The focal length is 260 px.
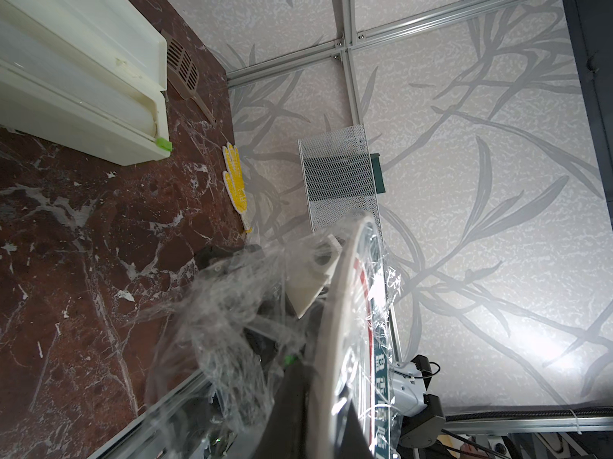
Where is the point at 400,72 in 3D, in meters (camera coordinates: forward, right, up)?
(0.747, 0.277, 0.433)

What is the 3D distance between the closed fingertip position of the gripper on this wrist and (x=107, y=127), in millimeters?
327

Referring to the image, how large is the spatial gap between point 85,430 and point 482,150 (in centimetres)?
93.0

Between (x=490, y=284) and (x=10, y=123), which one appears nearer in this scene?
(x=10, y=123)

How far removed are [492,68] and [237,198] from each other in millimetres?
779

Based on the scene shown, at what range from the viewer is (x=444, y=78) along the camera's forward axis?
721 mm

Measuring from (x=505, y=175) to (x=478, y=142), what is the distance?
10.8 cm

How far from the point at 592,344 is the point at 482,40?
80.5cm

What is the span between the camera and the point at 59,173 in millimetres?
302

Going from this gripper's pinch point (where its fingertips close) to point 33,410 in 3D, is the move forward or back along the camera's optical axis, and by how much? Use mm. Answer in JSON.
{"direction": "forward", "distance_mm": 154}

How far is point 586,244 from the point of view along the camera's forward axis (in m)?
0.637

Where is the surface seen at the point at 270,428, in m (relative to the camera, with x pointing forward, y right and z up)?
(0.065, -0.009, -0.047)

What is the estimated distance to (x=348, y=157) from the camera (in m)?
0.680

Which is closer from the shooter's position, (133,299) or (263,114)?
(133,299)

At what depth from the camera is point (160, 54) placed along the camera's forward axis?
1.212 ft

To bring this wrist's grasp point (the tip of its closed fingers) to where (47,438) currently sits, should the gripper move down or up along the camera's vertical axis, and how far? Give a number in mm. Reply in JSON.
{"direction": "down", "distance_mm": 140}

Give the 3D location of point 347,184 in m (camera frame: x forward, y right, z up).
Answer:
(0.679, 0.108, 0.111)

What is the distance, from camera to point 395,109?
0.749 meters

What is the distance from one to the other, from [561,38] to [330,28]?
2.010ft

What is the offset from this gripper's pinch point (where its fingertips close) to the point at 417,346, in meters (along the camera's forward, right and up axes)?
(0.621, 0.309, -0.259)

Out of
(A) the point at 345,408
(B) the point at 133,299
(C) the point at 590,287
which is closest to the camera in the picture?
(A) the point at 345,408

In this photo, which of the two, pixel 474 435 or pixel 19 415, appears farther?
pixel 474 435

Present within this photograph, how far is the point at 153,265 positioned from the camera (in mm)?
413

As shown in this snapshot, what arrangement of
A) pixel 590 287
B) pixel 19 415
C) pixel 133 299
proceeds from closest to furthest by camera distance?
pixel 19 415, pixel 133 299, pixel 590 287

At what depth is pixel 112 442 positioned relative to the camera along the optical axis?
0.313m

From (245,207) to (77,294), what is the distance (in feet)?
1.531

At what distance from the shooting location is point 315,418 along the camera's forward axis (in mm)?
67
